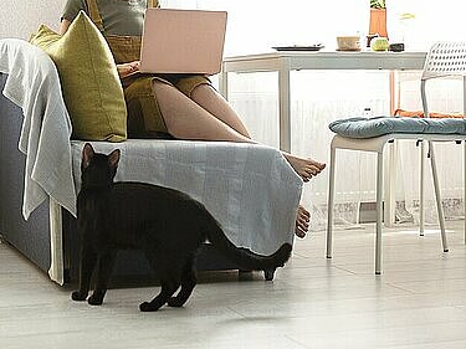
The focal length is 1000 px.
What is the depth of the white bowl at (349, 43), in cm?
360.9
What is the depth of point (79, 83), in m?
2.939
